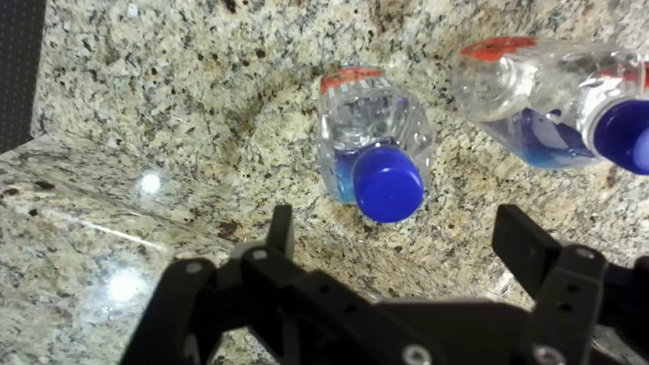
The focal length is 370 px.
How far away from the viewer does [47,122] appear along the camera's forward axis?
1.076 ft

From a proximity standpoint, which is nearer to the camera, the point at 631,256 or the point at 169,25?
the point at 169,25

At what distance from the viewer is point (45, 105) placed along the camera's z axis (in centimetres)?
32.2

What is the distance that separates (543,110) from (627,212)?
27.4 centimetres

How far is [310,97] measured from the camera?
322 mm

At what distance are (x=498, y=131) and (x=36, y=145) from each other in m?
0.34

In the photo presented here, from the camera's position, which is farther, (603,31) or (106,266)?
(603,31)

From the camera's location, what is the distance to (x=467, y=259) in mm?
396

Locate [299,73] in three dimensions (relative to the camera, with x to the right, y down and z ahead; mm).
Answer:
(-23, -93, 314)

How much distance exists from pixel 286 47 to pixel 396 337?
276 mm

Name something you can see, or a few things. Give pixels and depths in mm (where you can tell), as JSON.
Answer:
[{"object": "table", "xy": [203, 66], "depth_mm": 310}, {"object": "blue cap", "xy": [389, 185]}]

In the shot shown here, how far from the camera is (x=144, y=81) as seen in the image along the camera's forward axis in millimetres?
314

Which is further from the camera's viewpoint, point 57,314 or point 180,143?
point 180,143

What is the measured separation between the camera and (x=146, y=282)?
0.26m

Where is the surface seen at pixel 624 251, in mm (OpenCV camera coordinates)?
(315, 72, 394)

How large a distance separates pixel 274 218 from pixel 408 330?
7.7cm

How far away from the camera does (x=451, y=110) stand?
12.95 inches

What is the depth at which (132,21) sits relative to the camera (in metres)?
0.29
